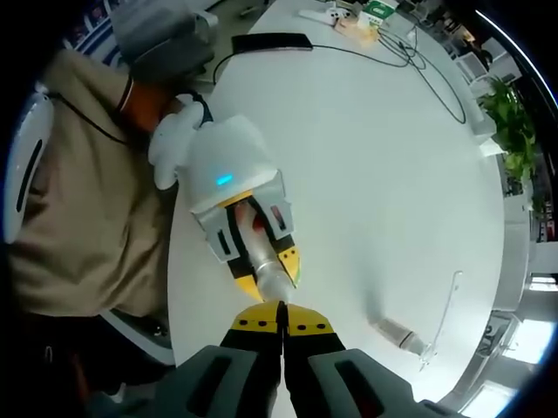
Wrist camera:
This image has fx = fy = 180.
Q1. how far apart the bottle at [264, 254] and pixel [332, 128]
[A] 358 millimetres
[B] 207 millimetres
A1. B

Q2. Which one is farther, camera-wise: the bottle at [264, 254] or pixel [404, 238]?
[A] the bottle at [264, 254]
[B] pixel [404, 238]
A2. B

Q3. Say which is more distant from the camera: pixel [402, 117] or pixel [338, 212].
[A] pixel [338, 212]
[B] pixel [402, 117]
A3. B

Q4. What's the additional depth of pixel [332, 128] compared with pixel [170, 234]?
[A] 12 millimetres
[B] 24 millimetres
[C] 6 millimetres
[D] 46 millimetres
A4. D

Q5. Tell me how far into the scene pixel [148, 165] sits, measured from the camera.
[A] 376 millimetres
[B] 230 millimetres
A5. B

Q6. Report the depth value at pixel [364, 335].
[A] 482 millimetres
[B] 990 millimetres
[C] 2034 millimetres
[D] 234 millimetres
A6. D

